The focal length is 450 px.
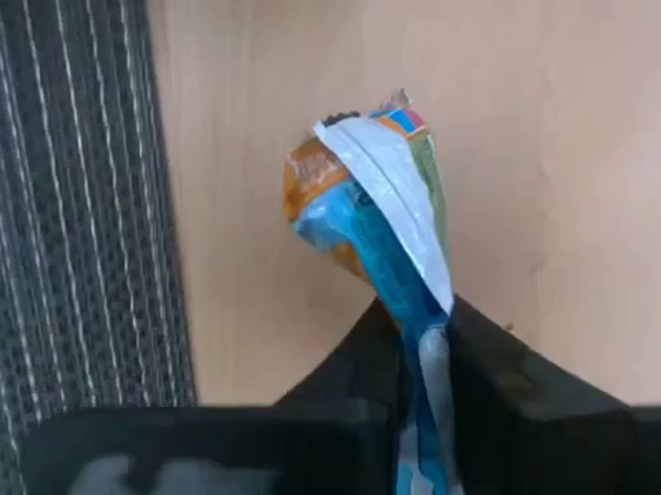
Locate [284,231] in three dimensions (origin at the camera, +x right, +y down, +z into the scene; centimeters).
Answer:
(-1.1, -0.4, 11.6)

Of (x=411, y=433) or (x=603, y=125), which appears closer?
(x=411, y=433)

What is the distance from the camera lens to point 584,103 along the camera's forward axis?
0.112 meters

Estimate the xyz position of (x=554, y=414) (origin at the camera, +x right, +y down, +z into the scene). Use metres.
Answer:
(0.028, 0.021, 0.053)

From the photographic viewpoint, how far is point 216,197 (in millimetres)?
114

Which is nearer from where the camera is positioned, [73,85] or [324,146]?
[324,146]

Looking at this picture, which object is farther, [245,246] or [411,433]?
[245,246]

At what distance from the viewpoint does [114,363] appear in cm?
12.1

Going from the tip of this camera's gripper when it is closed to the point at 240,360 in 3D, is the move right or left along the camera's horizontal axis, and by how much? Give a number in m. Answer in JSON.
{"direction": "left", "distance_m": 0.043}

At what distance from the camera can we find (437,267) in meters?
0.083

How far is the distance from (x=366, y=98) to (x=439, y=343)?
62 millimetres

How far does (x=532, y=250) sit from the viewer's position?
4.66 inches

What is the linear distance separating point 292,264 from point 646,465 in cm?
9.1

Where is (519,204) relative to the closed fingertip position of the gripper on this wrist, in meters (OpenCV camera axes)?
(0.031, -0.030, 0.008)

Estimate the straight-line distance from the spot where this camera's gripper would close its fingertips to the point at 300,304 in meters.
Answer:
0.030

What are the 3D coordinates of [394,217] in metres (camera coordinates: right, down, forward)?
(0.012, -0.005, 0.081)

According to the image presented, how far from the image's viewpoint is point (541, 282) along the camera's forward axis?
0.393 feet

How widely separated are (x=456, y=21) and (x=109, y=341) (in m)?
0.120

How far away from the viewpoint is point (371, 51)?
0.357 feet

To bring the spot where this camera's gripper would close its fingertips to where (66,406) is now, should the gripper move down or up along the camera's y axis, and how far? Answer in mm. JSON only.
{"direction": "down", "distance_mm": 24}

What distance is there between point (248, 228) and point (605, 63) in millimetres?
102

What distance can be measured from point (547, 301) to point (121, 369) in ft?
0.382

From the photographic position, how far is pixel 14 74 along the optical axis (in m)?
0.108

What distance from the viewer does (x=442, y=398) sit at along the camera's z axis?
0.274ft
